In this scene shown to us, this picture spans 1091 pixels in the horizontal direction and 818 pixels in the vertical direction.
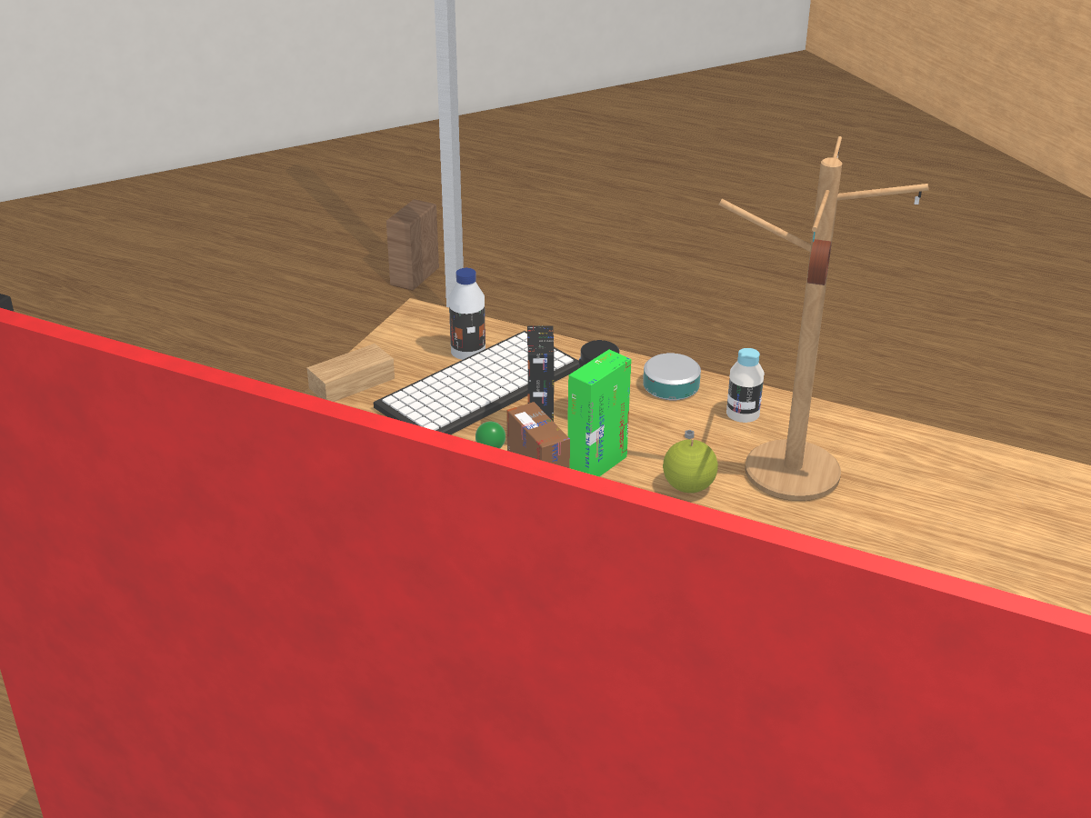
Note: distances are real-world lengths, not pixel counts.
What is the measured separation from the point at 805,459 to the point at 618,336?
73.94 inches

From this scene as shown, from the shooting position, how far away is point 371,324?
151.29 inches

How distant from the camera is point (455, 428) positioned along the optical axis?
2013mm

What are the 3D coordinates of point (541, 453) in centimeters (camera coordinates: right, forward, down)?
(-0.5, 166.4, 5.3)

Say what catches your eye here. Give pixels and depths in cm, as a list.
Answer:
- ball (491, 434): 195.2 cm
- box (541, 367): 191.5 cm

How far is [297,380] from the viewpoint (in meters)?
3.609

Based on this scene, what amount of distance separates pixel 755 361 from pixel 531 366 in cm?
32.8

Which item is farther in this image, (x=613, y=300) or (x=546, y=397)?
(x=613, y=300)

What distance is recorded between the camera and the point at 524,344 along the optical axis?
219.0 centimetres

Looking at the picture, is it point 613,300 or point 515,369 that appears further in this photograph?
point 613,300

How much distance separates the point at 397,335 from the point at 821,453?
704 millimetres

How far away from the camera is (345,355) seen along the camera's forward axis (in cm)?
212.2

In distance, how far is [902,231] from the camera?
14.198ft

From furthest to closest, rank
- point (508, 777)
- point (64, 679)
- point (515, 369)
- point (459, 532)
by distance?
point (515, 369) > point (64, 679) > point (508, 777) > point (459, 532)

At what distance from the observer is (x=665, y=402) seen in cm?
208.7

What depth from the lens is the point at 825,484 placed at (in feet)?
6.220

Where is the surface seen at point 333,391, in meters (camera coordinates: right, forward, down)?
(-0.313, 2.074, -0.026)

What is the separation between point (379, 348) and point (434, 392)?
0.127m
